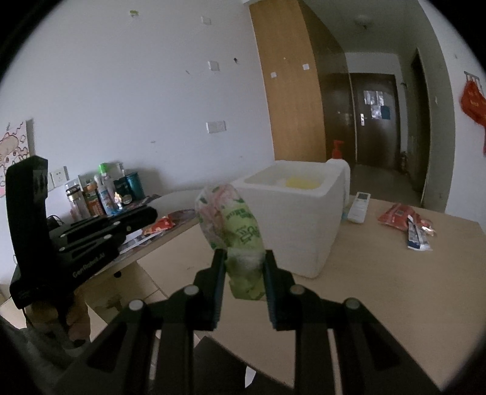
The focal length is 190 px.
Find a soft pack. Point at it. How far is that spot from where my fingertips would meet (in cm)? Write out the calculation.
Where the fingertips would meet: at (244, 258), depth: about 12.9 cm
Soft pack: at (239, 231), depth: about 11.8 cm
Ahead = object depth - fingertip depth = 11.8 - 12.9 = -1.1 cm
Right of the fingertips: about -0.3 cm
Down from the fingertips: about -2.1 cm
Straight-line distance = sqrt(ahead^2 + right^2 + down^2) = sqrt((-1.1)^2 + (-0.3)^2 + (-2.1)^2) = 2.4 cm
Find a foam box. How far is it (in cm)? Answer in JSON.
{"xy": [292, 225], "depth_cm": 27.0}
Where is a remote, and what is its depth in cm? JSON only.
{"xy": [360, 204], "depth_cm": 46.6}
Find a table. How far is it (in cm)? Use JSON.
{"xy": [395, 273], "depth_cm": 24.3}
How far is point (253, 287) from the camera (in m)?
0.113
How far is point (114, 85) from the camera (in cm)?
68.4
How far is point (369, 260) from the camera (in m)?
0.294
